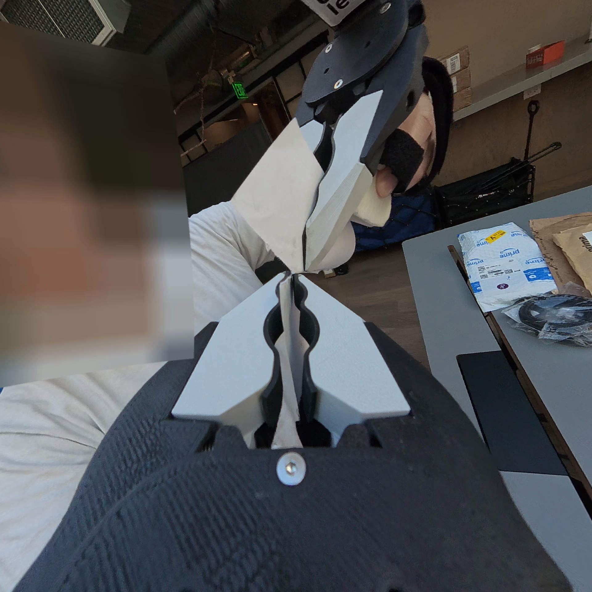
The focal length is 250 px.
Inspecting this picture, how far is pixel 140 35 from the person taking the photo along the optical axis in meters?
1.884

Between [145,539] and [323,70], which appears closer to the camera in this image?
[145,539]

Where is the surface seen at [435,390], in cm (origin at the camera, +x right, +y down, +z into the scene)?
(3.9, 2.7, 7.0)

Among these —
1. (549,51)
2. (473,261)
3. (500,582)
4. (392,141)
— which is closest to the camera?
(500,582)

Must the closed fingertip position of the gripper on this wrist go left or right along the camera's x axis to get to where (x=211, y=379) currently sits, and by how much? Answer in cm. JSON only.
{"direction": "left", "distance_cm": 2.3}

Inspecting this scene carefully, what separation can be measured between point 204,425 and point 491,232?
1.022 meters

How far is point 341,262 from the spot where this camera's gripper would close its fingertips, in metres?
0.037

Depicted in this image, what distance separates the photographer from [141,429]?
6.1cm

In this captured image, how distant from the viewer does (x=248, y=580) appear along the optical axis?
0.123ft

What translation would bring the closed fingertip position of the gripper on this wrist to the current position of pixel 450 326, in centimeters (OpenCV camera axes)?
(43.9, 9.9, 55.0)

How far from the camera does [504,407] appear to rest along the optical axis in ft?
1.638

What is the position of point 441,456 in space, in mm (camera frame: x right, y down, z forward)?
(33, 36, 56)

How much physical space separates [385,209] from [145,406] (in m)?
0.170

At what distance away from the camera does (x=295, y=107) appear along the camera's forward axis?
4.276m

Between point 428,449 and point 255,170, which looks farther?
point 255,170

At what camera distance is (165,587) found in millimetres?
37

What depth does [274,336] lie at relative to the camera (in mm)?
104

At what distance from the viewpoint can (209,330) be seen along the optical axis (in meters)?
0.091

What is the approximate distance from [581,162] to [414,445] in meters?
3.640

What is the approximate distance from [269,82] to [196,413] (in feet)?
18.013

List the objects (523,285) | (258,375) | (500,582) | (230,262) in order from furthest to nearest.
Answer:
(523,285)
(230,262)
(258,375)
(500,582)

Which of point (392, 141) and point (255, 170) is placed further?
point (392, 141)

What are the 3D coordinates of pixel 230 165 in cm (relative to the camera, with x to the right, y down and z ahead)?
(-74.0, -146.4, 279.1)

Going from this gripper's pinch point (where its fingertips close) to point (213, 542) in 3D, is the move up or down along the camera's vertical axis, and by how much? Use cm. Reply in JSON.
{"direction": "down", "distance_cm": 5.4}

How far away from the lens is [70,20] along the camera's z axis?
1475 millimetres

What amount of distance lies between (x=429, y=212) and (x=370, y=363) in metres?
2.706

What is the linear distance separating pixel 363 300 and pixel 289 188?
234.7 cm
